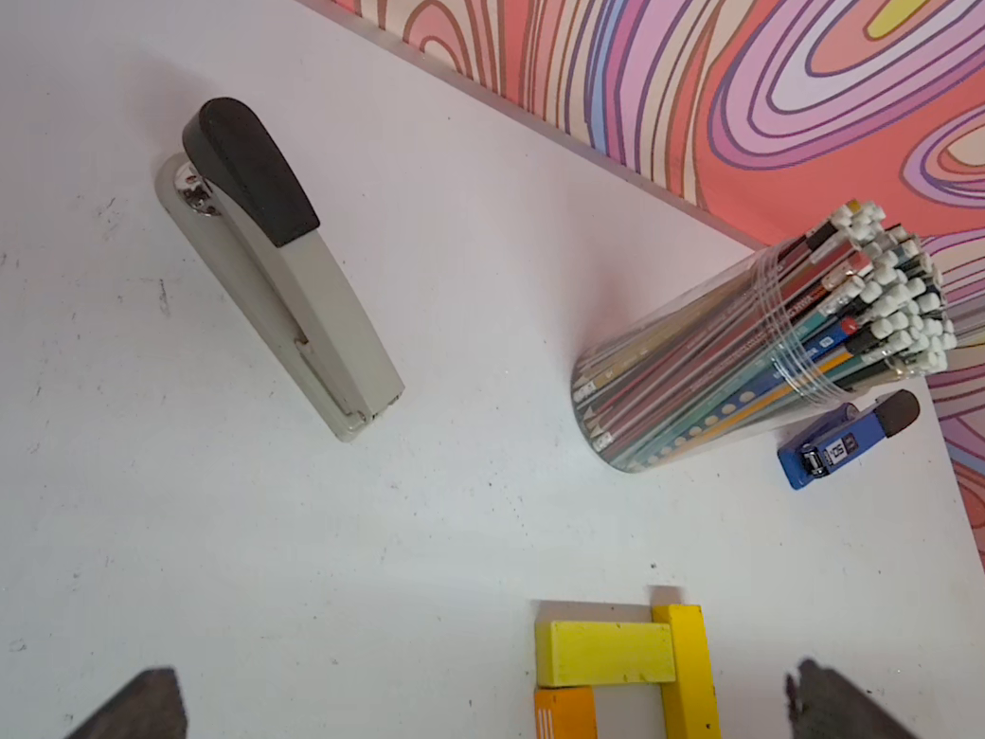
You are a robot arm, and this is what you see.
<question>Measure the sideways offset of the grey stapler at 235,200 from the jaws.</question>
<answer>Roughly 10.4cm to the left for the grey stapler.</answer>
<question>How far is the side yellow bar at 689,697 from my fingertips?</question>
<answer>I'd put it at 31.3cm.</answer>
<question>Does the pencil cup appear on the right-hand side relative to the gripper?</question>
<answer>Yes.</answer>
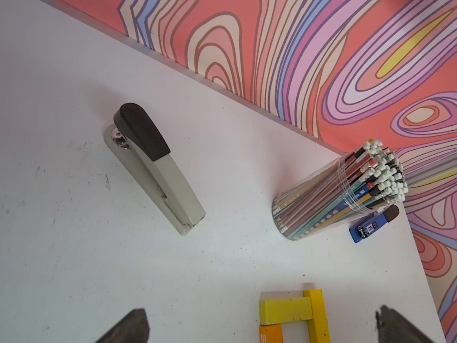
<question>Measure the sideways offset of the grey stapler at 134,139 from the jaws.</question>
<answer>Roughly 13.5cm to the left for the grey stapler.</answer>
